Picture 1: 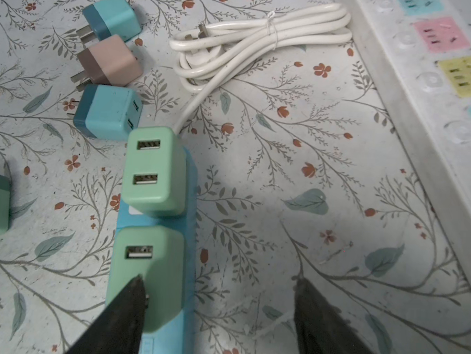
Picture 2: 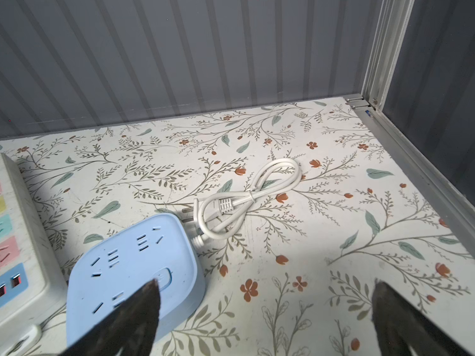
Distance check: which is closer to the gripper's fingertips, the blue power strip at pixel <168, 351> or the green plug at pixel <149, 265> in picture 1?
green plug

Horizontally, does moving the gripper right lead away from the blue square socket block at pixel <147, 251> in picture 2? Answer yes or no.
Yes.

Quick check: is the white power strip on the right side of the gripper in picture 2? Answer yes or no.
No.

